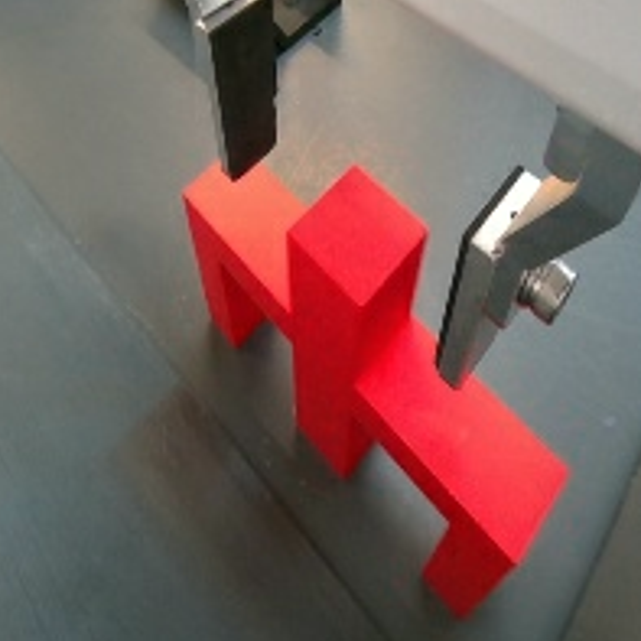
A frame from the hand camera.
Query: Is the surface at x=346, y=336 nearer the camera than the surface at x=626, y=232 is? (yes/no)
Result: yes
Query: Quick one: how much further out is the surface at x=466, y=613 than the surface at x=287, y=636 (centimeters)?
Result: 3.0 cm
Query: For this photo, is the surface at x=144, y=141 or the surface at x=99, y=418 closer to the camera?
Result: the surface at x=99, y=418
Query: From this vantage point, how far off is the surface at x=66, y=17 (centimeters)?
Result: 36.5 cm
